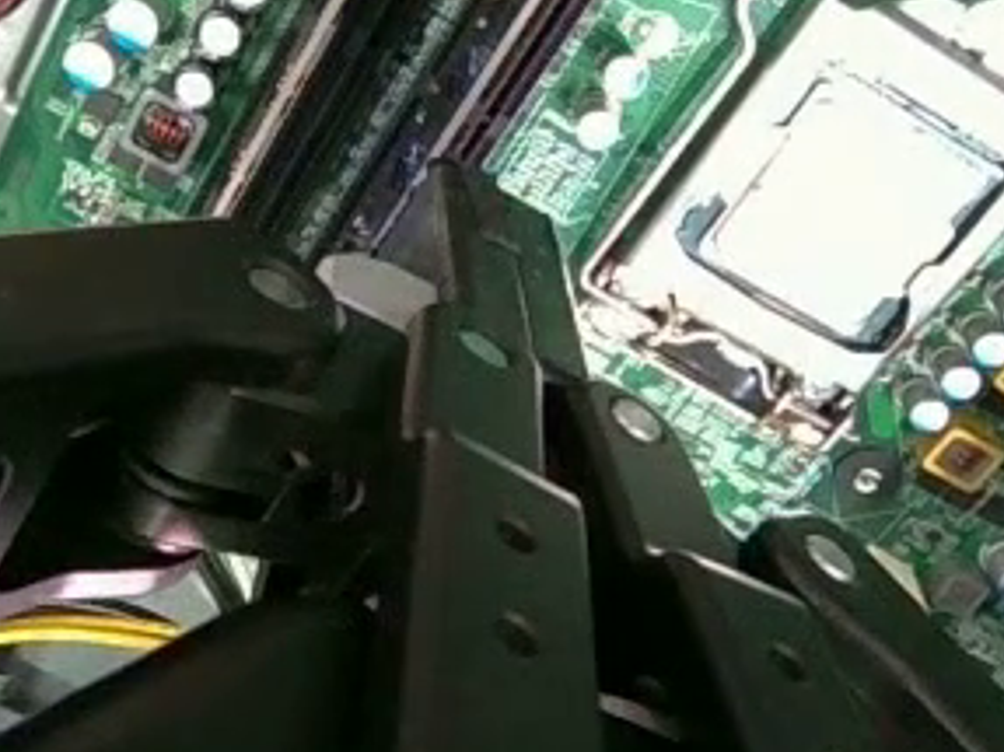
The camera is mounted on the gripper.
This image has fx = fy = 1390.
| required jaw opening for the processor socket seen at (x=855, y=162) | 6.5 cm |
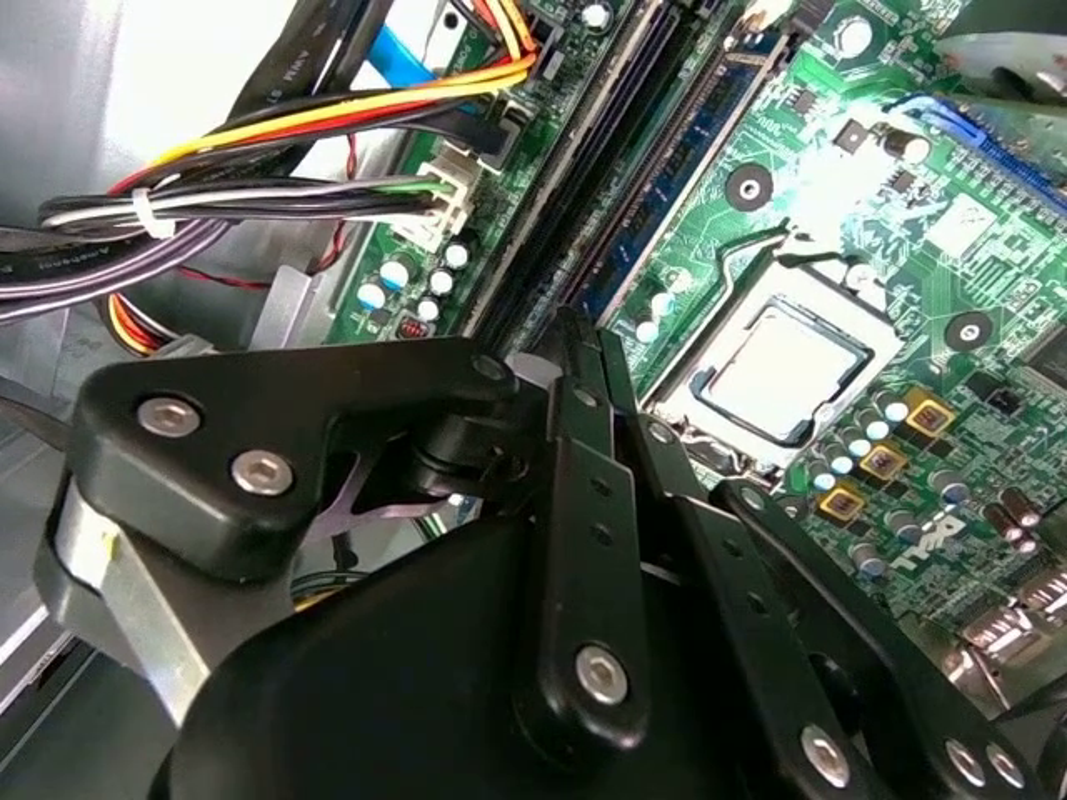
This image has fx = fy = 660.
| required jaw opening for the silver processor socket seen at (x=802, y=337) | 6.4 cm |
